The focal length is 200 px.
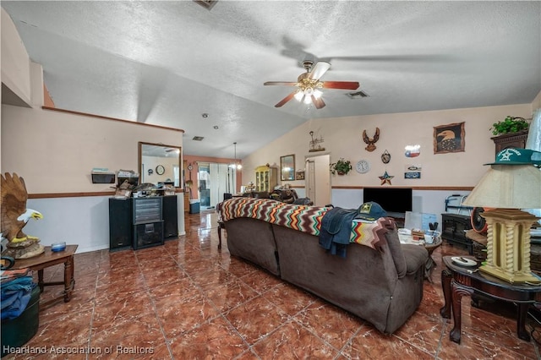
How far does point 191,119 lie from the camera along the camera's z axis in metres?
5.22

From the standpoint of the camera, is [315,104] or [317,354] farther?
[315,104]

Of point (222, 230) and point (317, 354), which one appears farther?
point (222, 230)

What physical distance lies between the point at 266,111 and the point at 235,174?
437cm

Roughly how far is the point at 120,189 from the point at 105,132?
1068 mm

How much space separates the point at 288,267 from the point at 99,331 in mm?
1691

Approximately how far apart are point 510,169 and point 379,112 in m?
3.98

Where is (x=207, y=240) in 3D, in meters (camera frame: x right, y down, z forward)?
(-1.28, 1.23, 4.09)

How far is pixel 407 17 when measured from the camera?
6.26 feet

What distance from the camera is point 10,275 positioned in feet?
4.57

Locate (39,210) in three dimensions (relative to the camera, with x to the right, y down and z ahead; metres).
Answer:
(-3.62, 0.48, 3.15)

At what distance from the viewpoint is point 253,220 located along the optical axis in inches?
99.4

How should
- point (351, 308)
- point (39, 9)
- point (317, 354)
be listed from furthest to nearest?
1. point (39, 9)
2. point (351, 308)
3. point (317, 354)

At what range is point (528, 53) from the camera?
89.0 inches

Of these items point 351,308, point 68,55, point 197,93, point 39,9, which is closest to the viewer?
point 351,308

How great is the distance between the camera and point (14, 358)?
52.6 inches

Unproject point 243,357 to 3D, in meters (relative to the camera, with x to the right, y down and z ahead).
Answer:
(-0.18, 1.20, 1.36)

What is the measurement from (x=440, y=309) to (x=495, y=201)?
1217 mm

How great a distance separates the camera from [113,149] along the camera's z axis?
3.70 meters

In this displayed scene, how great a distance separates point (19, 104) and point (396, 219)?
701 centimetres

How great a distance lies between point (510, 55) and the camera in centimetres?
232

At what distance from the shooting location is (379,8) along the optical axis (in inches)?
72.6

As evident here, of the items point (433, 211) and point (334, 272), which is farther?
point (433, 211)
